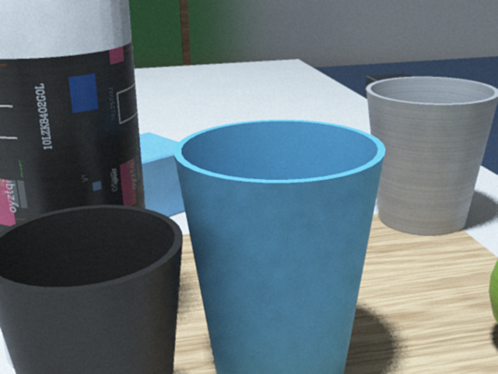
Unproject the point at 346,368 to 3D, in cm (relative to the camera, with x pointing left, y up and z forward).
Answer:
(-4.6, -8.6, 31.5)

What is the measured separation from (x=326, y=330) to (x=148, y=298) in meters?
0.089

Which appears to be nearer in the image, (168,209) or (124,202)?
(124,202)

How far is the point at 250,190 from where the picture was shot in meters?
0.243

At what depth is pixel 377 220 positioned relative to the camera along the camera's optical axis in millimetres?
476

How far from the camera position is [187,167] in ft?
0.848

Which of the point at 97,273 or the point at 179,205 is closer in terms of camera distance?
the point at 97,273

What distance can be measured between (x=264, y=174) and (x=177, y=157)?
0.222ft

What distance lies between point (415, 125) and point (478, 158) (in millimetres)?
54

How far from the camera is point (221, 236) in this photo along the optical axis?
25.9 centimetres

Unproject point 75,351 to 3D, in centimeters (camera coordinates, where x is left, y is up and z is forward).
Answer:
(5.8, -5.4, 21.9)

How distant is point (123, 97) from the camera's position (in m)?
0.287

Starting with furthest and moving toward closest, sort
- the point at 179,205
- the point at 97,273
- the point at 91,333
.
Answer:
the point at 179,205
the point at 97,273
the point at 91,333

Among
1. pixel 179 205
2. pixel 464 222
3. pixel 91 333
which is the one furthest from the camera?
pixel 179 205

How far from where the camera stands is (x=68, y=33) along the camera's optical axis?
0.259 m

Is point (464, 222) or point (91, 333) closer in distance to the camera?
point (91, 333)

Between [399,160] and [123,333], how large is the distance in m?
0.262

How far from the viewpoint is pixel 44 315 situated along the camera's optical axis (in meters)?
0.213

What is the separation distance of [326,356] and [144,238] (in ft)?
0.306

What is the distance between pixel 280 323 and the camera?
270mm

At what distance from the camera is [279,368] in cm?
28.1

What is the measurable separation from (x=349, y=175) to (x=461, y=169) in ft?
0.683

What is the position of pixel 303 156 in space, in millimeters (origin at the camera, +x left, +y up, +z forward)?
(-26, 15, 322)
